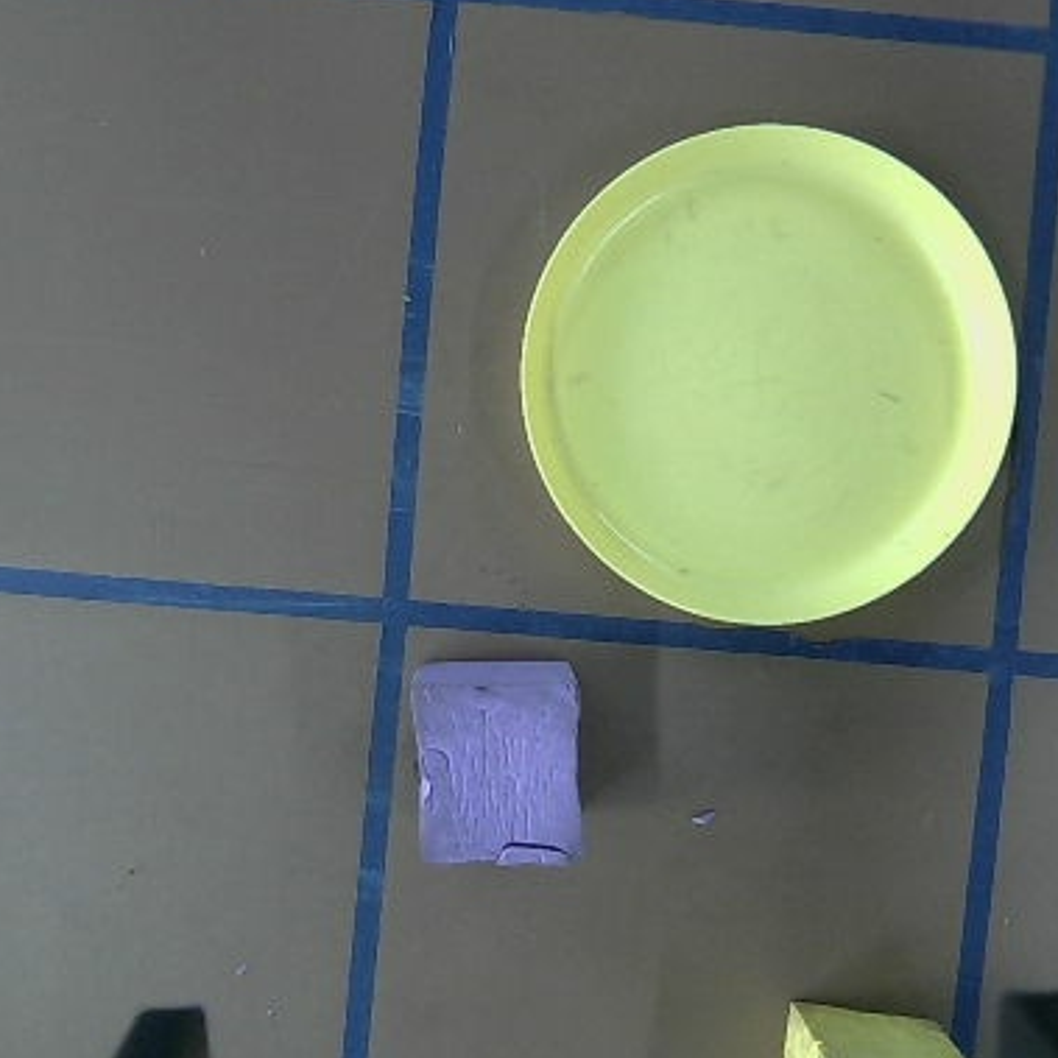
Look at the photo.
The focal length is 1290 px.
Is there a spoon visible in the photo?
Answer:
No, there is none.
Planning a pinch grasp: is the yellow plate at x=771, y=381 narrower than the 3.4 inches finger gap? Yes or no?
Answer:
No
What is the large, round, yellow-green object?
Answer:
A plate or shallow dish.
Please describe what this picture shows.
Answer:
The picture shows a yellow-green plate, a purple block and part of a yellow block on a grey-brown surface marked with a grid of blue lines.
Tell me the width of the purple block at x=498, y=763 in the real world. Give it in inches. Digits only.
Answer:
2.3
